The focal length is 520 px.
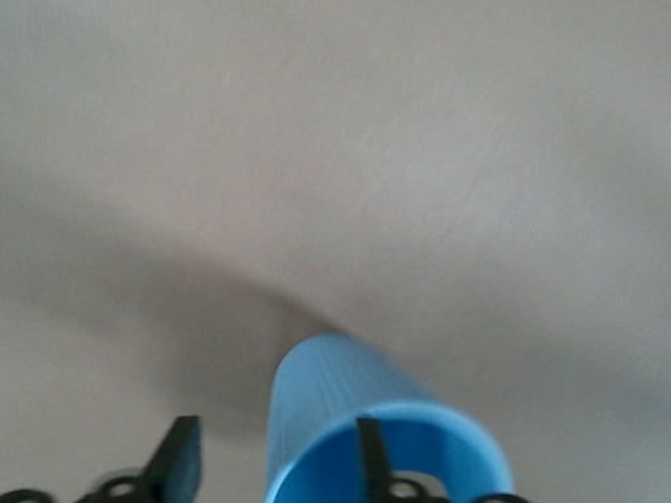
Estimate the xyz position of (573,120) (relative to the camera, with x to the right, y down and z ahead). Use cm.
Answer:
(10.7, -5.9, 24.1)

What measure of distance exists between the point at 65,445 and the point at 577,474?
0.891ft

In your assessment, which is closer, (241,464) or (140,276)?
(140,276)

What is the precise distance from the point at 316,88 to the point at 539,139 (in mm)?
104

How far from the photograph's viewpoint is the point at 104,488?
0.369ft

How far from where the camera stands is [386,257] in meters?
0.243

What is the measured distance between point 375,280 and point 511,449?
126 mm

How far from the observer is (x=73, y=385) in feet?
0.758

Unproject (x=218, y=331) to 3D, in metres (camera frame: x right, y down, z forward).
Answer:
(-0.054, 0.037, 0.237)

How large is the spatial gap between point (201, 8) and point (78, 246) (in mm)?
110

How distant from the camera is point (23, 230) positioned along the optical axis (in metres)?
0.212

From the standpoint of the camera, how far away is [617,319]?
0.272 metres

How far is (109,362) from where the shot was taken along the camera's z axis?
0.231 meters

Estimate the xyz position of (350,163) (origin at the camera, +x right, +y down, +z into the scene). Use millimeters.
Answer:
(6, -38, 230)

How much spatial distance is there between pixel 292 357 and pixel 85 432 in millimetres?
106

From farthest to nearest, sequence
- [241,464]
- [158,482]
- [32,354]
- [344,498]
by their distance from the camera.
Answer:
[241,464] → [32,354] → [344,498] → [158,482]

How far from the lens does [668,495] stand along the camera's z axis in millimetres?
308

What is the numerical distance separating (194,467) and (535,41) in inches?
8.47

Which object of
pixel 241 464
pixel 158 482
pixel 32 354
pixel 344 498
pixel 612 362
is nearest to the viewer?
pixel 158 482

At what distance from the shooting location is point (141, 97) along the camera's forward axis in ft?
0.683

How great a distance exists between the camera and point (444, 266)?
248mm

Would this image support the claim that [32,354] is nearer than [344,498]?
No

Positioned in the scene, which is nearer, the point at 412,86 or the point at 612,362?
the point at 412,86
